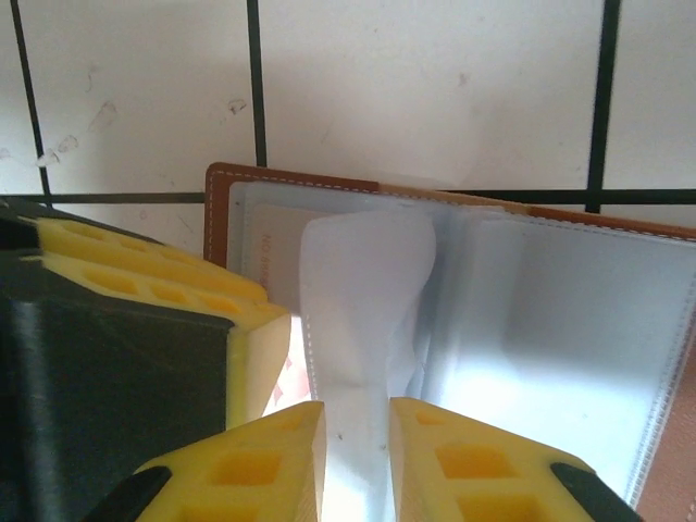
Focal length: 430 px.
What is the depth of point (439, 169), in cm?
12.6
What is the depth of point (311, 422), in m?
0.08
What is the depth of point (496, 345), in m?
0.12
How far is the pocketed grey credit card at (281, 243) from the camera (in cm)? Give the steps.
Actual size: about 2.7 cm
Edges: (266, 289), (293, 208)
Size in pixels = sqrt((293 - 266)^2 + (289 - 208)^2) = 85 px
Distance = focal length * actual size / size in pixels = 430 * 2.7 / 85 = 13.7 cm
